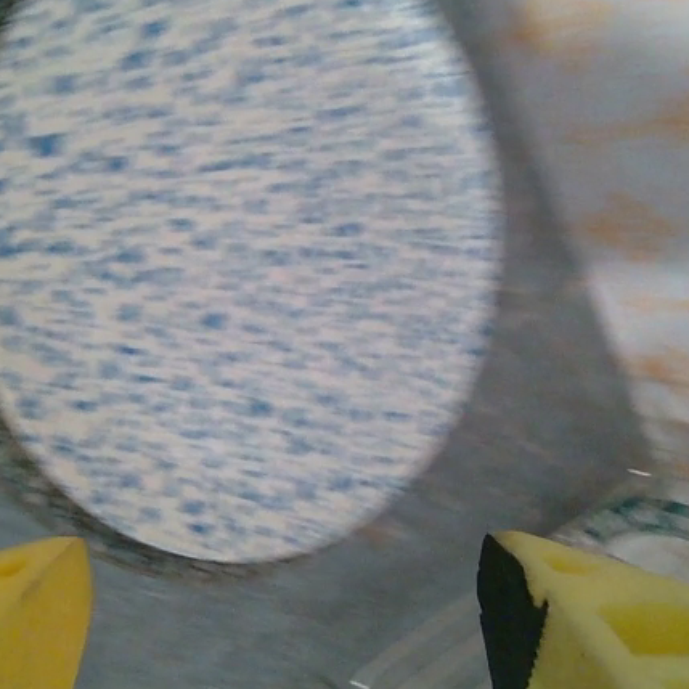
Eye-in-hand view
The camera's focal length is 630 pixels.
can u tell if the blue-speckled plate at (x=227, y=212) is left or right of gripper
Reply in plain English.
I'd say left.
Is the blue-speckled plate still farther away than 4 inches along the line the tool tip is pointing? Write 1 for yes and 0 for no.
1
